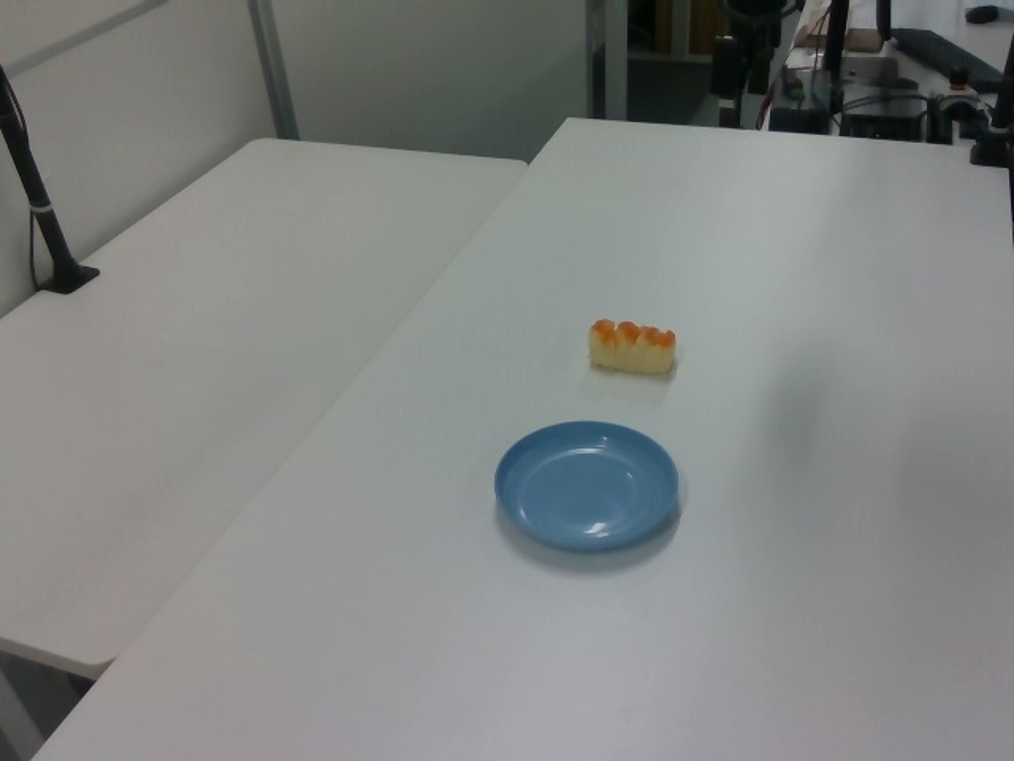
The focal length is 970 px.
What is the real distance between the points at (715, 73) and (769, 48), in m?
0.10
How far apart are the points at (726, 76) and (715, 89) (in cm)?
3.2
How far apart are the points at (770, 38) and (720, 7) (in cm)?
8.2
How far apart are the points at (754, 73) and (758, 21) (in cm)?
9.3
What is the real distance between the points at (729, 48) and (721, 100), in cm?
6.4
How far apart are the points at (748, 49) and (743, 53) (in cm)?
0.6
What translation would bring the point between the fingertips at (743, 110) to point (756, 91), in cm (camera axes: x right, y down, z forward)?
2.1, -2.9, 2.6
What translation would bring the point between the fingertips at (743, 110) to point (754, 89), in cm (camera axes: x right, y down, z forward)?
1.9, -3.1, 2.6
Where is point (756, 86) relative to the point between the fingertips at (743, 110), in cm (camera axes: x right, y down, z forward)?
2.0, -3.3, 2.2
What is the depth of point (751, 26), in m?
0.99
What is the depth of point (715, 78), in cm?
99.8
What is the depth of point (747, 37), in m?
0.99
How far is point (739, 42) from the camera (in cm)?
97.0
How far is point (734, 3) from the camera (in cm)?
97.9
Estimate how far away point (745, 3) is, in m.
0.97
